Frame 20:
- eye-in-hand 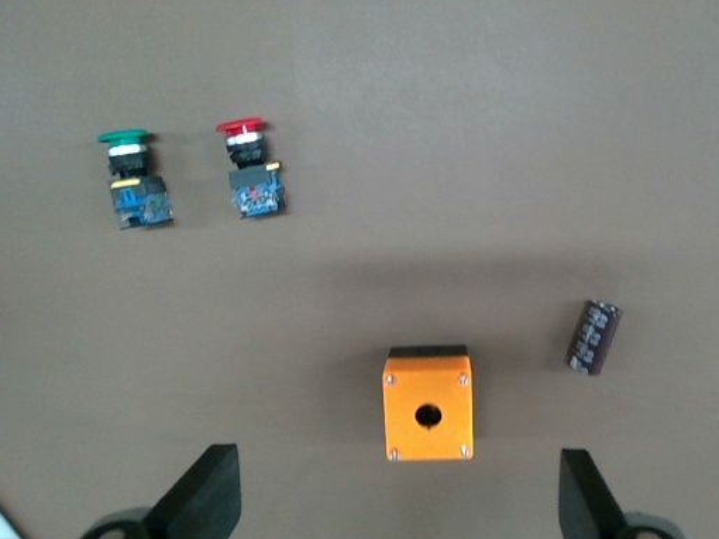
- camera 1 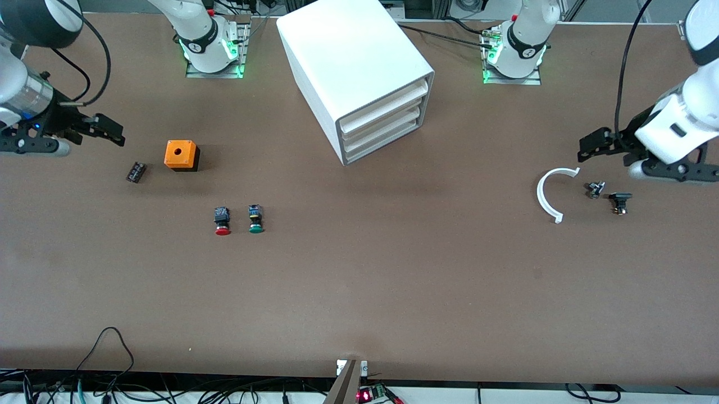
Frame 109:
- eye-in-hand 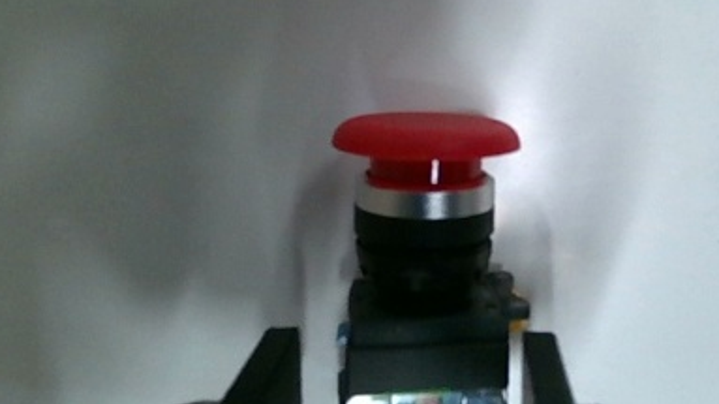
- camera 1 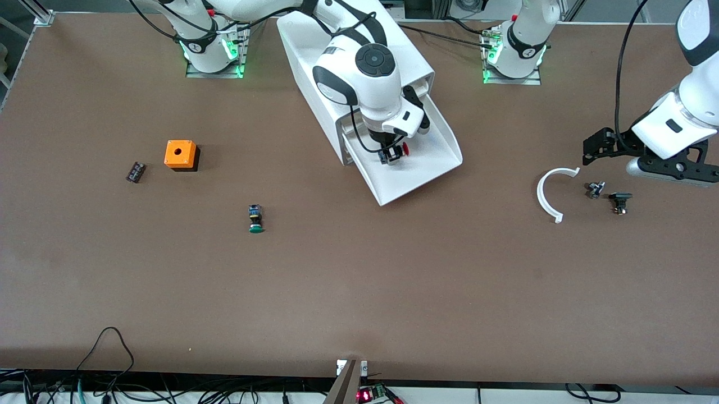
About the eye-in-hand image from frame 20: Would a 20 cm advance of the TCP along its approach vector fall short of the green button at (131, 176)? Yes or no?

yes

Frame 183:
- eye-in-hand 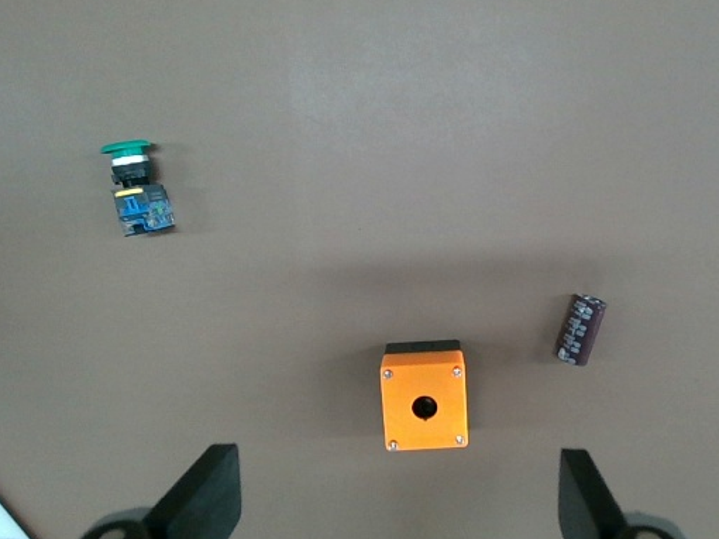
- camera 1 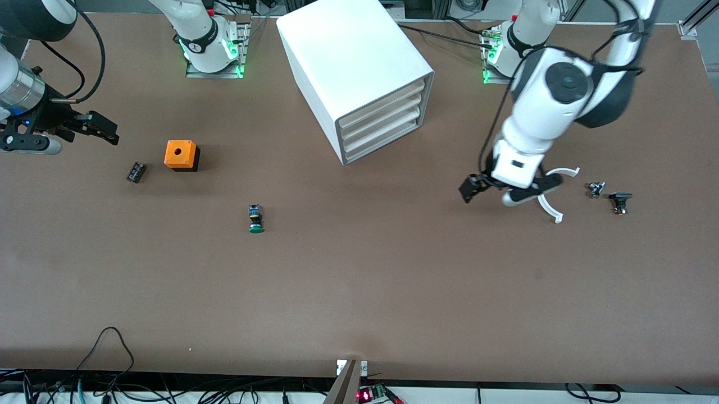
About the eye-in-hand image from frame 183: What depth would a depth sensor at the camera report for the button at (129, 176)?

roughly 45.7 cm

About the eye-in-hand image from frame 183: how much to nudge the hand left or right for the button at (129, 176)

left 24.9 cm

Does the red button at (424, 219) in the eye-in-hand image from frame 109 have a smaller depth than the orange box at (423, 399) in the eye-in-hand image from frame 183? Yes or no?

yes

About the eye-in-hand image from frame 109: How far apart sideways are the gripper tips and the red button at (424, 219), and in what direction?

right 0.3 cm

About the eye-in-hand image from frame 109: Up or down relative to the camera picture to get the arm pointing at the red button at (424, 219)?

up

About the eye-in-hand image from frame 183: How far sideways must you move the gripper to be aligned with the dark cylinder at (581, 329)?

right 14.2 cm

